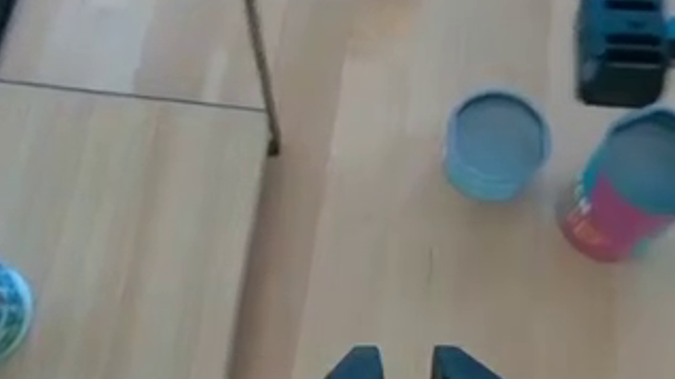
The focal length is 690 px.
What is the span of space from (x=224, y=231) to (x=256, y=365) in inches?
3.32

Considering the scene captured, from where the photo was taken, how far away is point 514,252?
43.7 centimetres

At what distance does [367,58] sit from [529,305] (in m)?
0.20

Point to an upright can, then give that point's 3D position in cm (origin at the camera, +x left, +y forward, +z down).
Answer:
(635,186), at (-15.7, 36.3, -0.1)

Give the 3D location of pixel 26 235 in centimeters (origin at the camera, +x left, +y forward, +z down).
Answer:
(17.8, 39.4, 2.7)

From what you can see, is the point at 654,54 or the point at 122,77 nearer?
the point at 654,54

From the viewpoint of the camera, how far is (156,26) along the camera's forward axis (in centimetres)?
50.5

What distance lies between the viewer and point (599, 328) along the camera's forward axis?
41.7cm

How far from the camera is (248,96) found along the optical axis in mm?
482

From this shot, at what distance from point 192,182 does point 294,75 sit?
12.4 cm

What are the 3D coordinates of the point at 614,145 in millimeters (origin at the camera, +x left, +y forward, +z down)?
(-149, 374, -23)

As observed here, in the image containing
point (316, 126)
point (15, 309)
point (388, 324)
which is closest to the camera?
point (15, 309)

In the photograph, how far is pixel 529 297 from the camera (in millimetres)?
426

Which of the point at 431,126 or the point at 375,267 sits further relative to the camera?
the point at 431,126

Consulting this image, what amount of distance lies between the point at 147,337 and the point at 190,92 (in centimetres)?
18.5

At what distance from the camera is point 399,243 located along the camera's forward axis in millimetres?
440

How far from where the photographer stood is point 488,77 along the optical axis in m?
0.49

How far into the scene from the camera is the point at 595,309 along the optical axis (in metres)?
0.42
